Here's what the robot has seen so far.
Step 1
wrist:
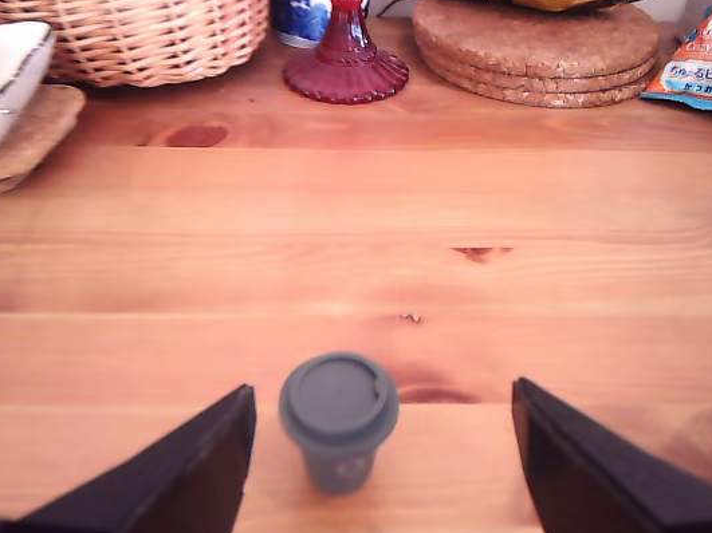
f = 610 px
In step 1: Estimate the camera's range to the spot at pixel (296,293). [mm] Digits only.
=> 272
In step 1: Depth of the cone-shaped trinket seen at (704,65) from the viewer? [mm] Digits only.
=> 398
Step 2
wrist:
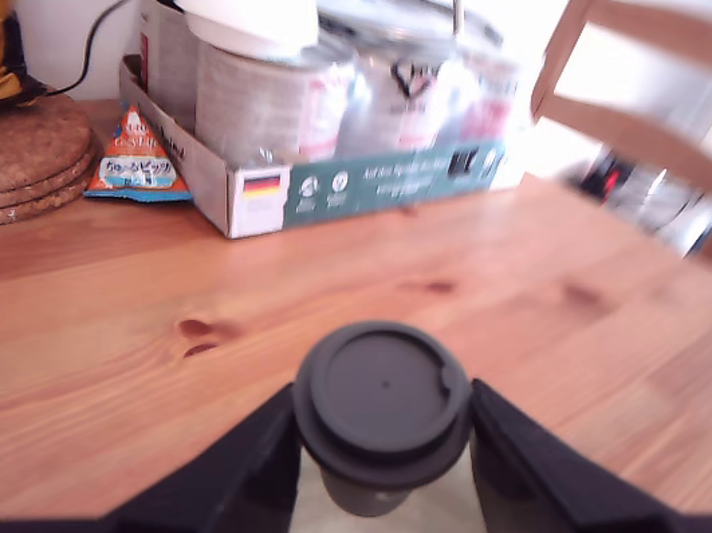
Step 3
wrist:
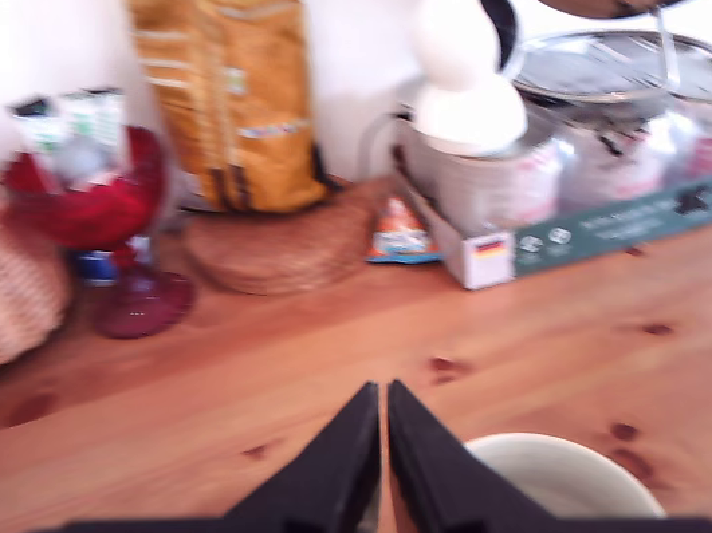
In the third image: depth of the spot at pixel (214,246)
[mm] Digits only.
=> 555
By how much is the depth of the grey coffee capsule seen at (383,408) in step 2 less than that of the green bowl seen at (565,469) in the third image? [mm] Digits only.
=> 204
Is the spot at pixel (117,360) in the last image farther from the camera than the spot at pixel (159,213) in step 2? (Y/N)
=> Y
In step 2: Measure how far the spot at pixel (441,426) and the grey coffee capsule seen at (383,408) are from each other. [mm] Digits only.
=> 11
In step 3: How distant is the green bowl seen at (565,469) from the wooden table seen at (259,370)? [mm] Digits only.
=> 240
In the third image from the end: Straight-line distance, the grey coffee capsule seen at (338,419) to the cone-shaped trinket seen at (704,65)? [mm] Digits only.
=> 368
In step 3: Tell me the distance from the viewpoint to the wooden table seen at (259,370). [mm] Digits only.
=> 470
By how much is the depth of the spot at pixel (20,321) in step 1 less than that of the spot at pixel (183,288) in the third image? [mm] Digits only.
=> 294
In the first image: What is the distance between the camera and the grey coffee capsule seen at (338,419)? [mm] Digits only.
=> 174
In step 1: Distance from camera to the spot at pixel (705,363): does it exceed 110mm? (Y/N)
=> Y
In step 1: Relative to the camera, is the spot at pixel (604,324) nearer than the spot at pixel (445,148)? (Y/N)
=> Y
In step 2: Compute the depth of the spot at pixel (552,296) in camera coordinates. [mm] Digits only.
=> 428
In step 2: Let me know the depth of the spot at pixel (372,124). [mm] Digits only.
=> 426
